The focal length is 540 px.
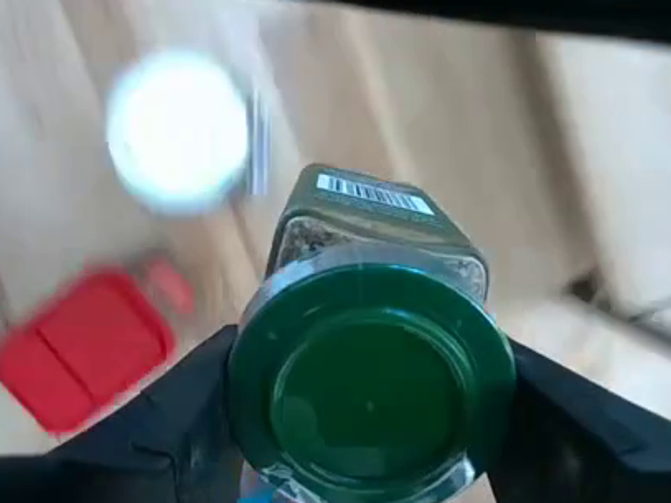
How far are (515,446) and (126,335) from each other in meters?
0.158

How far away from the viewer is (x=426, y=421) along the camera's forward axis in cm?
8.2

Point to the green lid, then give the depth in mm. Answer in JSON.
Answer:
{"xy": [264, 368], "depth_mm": 82}

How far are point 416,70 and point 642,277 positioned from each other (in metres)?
0.146

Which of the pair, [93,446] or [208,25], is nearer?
[93,446]

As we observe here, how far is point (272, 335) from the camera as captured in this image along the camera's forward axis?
0.265 ft

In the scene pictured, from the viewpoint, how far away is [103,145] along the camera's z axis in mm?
269

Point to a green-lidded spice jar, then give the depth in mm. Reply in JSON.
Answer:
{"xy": [371, 390], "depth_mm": 81}

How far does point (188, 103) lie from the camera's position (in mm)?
165

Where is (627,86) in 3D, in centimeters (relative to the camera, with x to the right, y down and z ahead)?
(12.6, -7.1, 23.7)

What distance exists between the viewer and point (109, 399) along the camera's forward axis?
7.90 inches

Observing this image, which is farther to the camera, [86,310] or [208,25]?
[208,25]

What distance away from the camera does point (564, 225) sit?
0.289 m

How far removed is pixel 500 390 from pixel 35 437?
0.291 meters

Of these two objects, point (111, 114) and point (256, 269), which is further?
point (256, 269)

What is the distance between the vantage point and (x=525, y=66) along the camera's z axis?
27.8 cm

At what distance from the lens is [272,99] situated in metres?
0.272

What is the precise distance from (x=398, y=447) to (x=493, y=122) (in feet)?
0.758

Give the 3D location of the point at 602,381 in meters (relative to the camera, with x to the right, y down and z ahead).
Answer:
(0.148, 0.073, 0.302)
